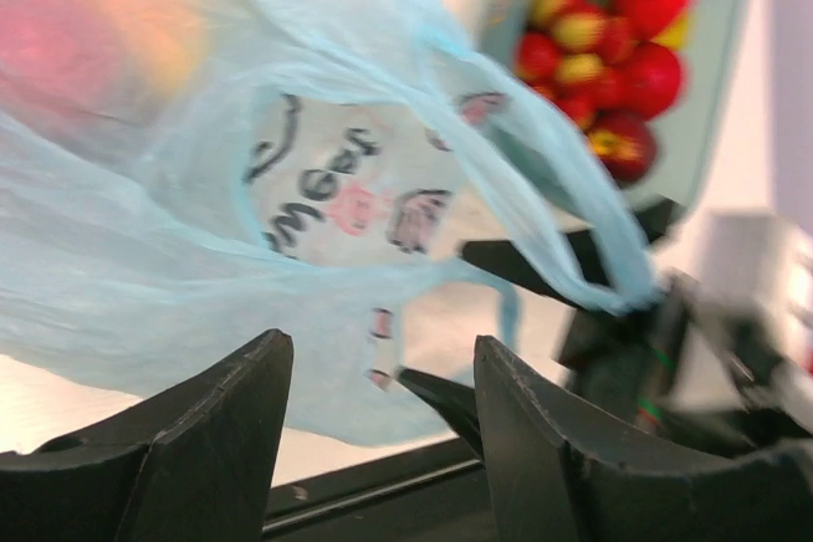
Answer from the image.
[request] Check the distance from my fingertips to the blurred red-and-yellow fruit at x=36, y=65. Answer in inches.
[reply] Approximately 11.8 inches.
